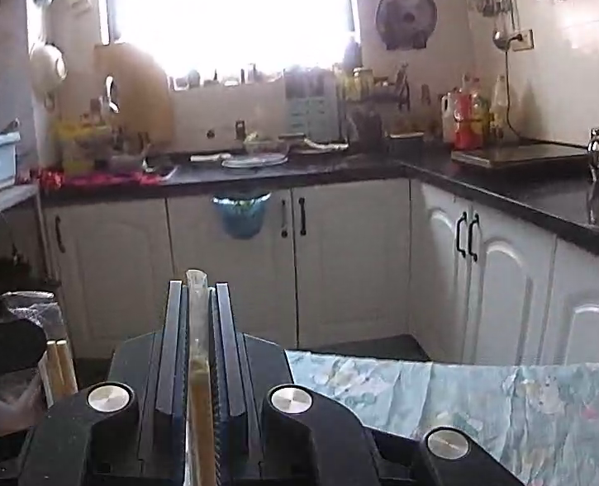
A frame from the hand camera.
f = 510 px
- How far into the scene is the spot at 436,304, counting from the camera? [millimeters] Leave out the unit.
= 1575
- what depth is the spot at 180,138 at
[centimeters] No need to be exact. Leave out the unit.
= 209
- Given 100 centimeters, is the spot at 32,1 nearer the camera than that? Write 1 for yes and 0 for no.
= 0
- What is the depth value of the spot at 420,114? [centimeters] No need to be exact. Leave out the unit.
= 208
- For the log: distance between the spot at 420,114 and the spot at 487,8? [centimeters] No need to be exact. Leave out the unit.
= 56
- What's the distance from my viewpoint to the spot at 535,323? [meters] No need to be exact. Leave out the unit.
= 1.01
